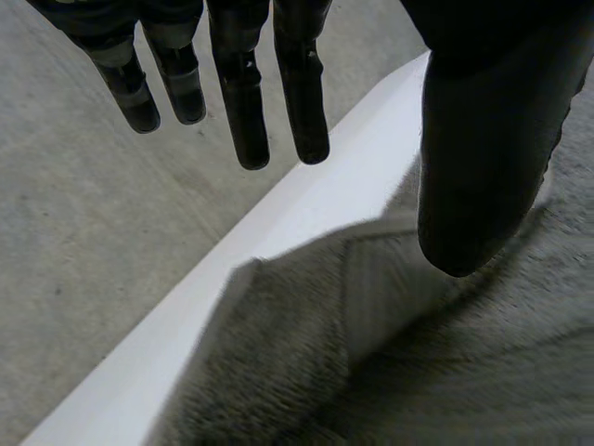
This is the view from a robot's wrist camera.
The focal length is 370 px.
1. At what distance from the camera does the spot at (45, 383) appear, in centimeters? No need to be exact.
Looks like 42 centimeters.
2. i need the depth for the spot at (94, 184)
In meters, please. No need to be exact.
Maybe 0.49 meters.
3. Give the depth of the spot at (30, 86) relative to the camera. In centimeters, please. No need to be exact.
About 46 centimeters.
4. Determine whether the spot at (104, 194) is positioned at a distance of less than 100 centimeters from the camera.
yes
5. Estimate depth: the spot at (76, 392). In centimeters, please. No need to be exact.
43 centimeters from the camera.
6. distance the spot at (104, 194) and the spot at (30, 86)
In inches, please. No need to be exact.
My estimate is 6 inches.
